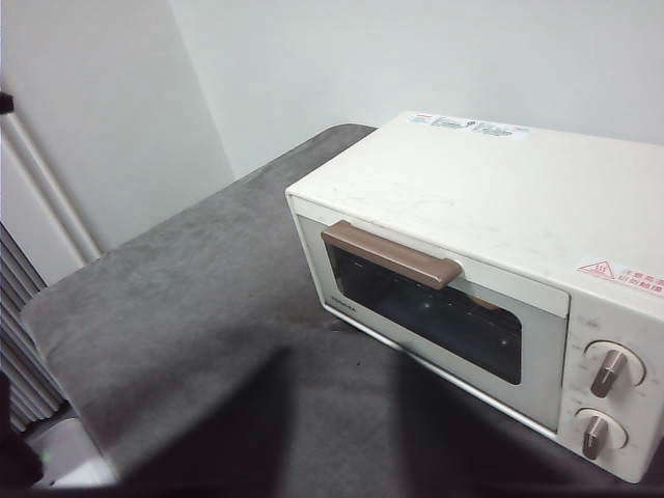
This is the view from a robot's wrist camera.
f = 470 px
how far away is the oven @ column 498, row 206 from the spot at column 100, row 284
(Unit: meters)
Somewhere around 0.678 m.
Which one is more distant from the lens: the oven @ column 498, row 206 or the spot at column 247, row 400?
Farther: the oven @ column 498, row 206
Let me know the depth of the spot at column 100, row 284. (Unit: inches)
That's 31.2 in.
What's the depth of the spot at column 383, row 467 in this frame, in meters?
Its depth is about 0.441 m.
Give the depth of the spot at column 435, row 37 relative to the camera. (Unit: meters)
It's 0.828 m away.
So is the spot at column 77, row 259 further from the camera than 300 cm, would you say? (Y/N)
N
